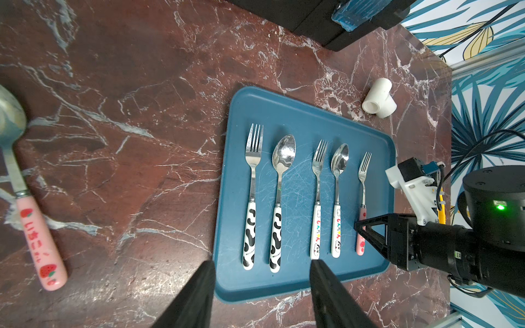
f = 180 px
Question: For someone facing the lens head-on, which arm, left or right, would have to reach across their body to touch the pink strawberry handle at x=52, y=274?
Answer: left

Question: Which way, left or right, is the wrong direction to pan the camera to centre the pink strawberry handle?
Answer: right

